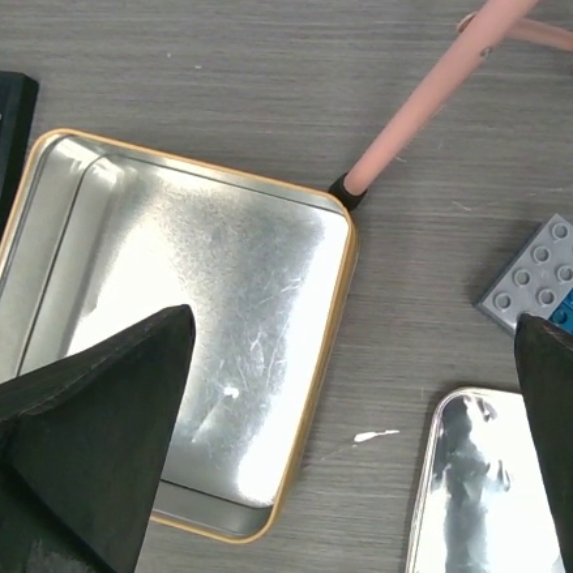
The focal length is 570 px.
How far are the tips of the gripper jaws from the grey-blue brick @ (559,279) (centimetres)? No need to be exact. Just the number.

18

